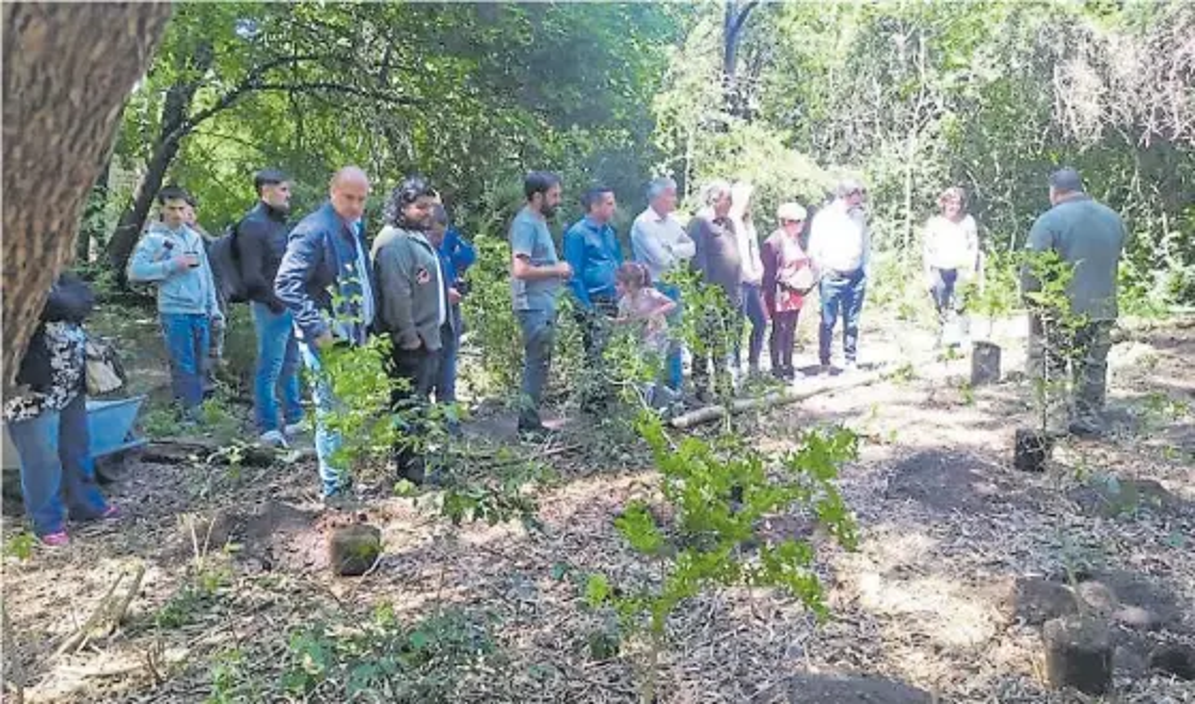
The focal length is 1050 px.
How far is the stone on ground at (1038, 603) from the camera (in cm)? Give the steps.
Opposite edges: (1007, 600), (1076, 600)
Actual size ≈ 24.9 cm
Size in the image = 1076 - 1007 = 69 px
Depth = focal length · actual size / size in the image = 1050 · 24.9 / 69 = 378.9 cm
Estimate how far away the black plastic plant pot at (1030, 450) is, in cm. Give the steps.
Opposite edges: (1032, 428), (1032, 472)
Actual size ≈ 23.1 cm
Size in the image = 472 - 428 = 44 px
Depth = focal length · actual size / size in the image = 1050 · 23.1 / 44 = 551.2 cm
